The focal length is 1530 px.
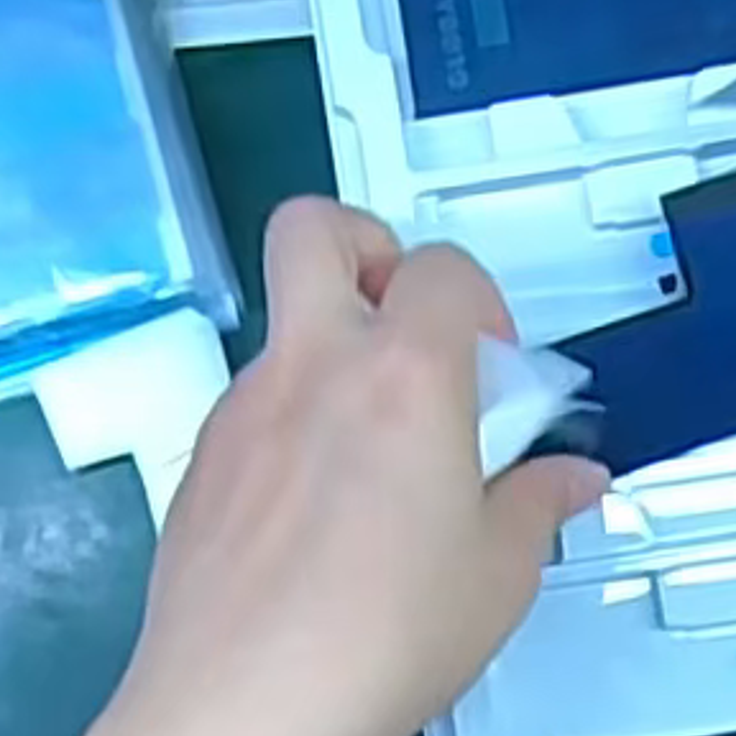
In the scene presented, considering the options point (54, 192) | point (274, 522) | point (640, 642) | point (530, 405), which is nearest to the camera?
point (274, 522)

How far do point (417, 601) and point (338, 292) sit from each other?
0.249 ft

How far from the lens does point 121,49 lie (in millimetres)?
531

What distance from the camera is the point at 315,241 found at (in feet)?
1.128

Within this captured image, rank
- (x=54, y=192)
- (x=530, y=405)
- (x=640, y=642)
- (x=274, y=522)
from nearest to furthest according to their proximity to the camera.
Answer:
(x=274, y=522) < (x=530, y=405) < (x=640, y=642) < (x=54, y=192)

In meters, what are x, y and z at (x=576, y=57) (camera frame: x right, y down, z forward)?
(0.054, -0.080, 0.397)

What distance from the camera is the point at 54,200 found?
0.525 meters

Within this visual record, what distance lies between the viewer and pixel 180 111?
54.6 centimetres

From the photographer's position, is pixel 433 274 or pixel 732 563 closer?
pixel 433 274

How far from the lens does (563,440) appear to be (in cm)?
35.2

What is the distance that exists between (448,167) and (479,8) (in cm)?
4.4

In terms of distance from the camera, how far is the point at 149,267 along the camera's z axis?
1.704 feet

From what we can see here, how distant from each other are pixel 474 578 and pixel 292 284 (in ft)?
0.255

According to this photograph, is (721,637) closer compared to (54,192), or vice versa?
(721,637)

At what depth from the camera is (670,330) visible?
377mm

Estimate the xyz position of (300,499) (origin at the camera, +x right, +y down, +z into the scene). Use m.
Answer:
(-0.014, 0.026, 0.306)

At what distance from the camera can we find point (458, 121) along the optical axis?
39.4 centimetres

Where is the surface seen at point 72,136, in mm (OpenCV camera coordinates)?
(-102, -80, 530)

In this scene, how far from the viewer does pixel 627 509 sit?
0.382 meters

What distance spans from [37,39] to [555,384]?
275mm

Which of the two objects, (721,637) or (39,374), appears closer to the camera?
(721,637)

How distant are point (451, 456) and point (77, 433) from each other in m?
0.257
